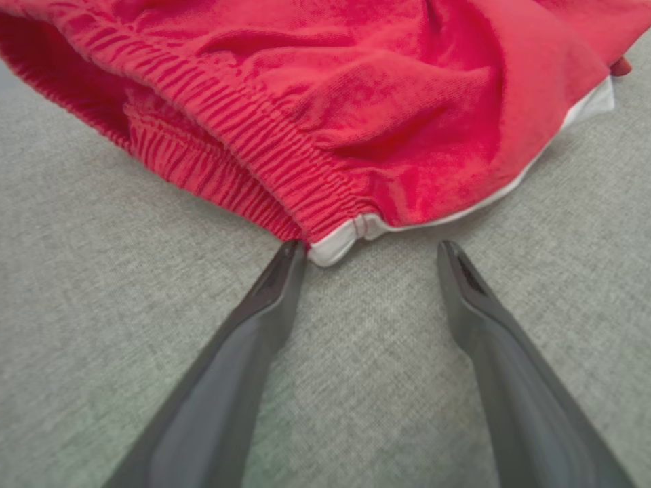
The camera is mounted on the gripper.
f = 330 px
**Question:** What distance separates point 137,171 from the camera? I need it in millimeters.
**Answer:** 139 mm from the camera.

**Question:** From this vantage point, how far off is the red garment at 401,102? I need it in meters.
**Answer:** Around 0.093 m.

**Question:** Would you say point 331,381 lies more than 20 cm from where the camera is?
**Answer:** nope

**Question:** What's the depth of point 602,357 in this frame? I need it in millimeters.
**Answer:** Its depth is about 85 mm.

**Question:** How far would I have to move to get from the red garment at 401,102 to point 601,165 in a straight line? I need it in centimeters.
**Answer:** Estimated: 10.4 cm.

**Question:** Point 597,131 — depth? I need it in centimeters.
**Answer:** It's 14.3 cm away.

